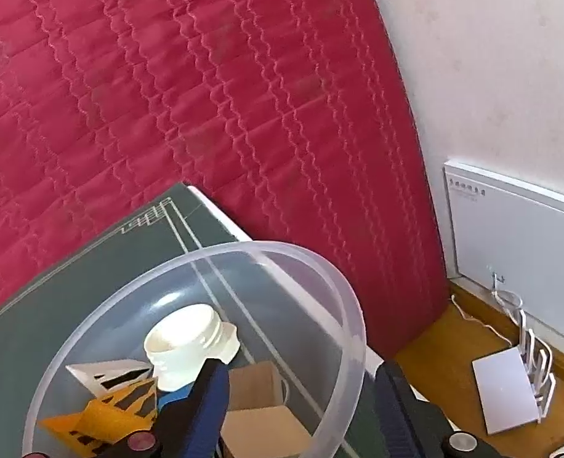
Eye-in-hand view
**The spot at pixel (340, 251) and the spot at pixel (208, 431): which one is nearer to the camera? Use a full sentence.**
From the camera's viewpoint, the closer of the spot at pixel (340, 251) and the spot at pixel (208, 431) is the spot at pixel (208, 431).

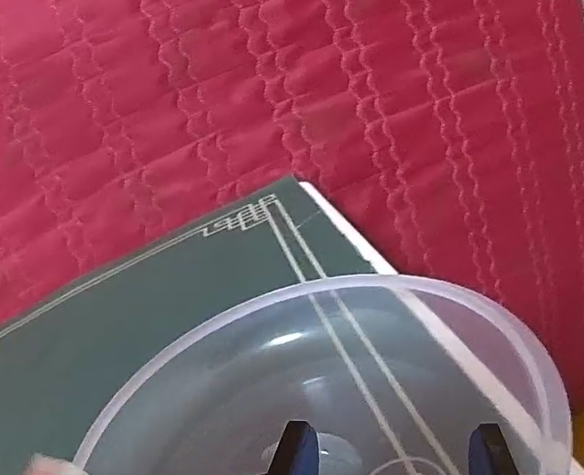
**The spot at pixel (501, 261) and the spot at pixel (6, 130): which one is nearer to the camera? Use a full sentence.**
From the camera's viewpoint, the closer of the spot at pixel (501, 261) and the spot at pixel (6, 130) is the spot at pixel (6, 130).

